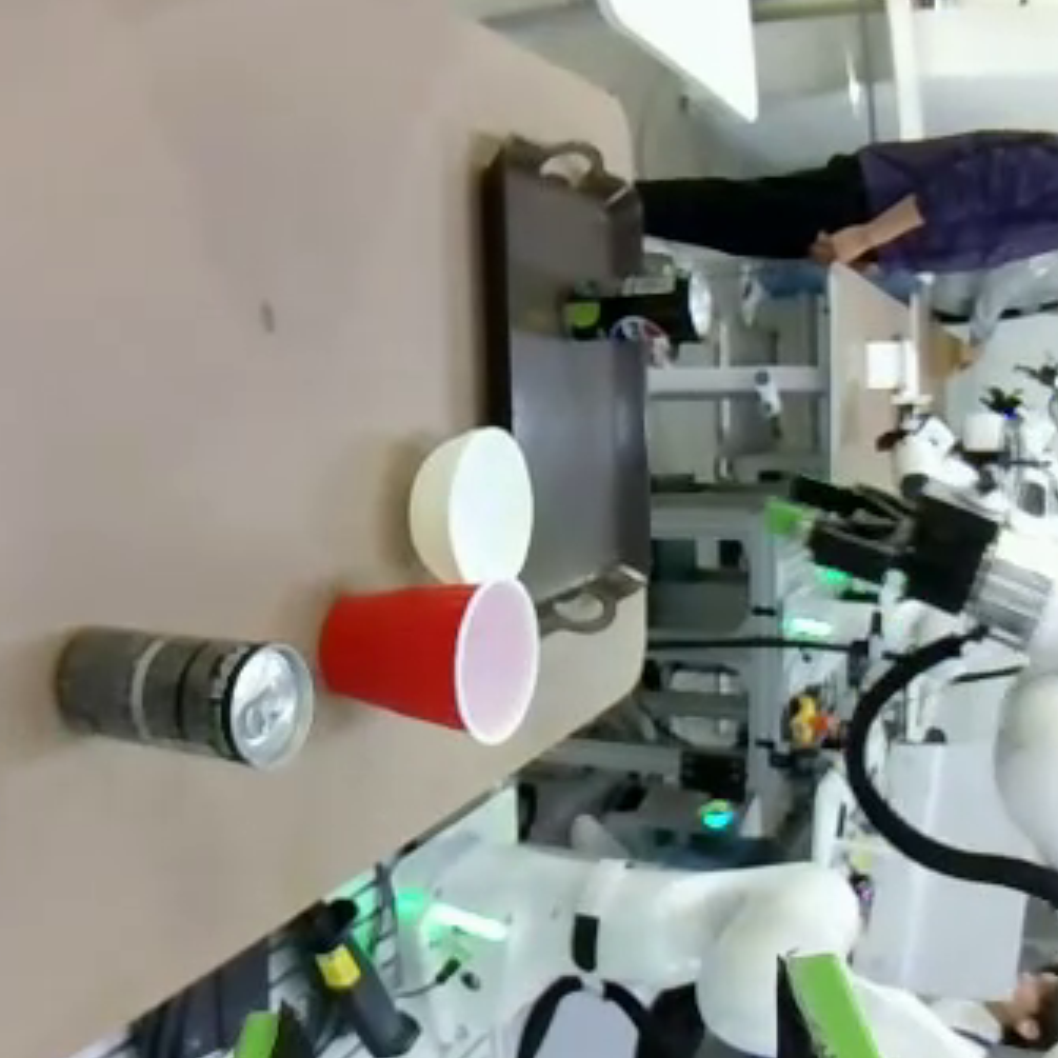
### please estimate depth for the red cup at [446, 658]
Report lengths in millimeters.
704

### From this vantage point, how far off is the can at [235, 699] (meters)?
0.500

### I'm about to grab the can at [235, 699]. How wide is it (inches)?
2.0

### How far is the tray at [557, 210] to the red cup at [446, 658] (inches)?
19.8

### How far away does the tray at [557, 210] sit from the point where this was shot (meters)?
1.006

